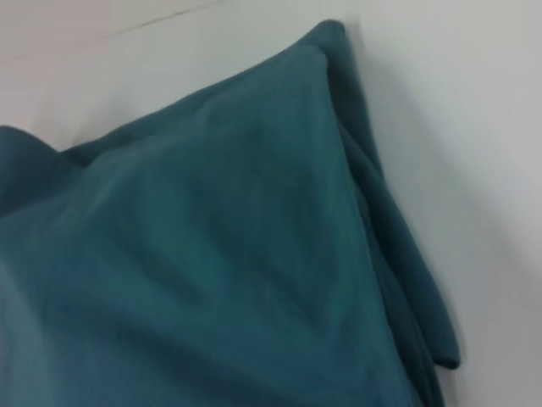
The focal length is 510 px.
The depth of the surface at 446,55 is 26cm.
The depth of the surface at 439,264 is 23cm.
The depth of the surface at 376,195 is 23cm.
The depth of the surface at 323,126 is 23cm.
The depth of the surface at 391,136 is 26cm.
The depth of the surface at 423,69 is 26cm.
